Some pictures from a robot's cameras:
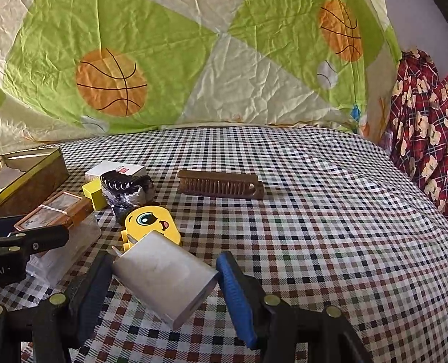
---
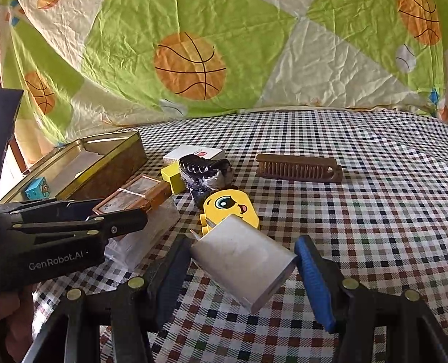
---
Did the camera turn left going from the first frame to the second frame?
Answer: Yes.
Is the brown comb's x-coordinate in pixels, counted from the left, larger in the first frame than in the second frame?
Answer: No.
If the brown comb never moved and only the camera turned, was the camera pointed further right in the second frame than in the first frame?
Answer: No.
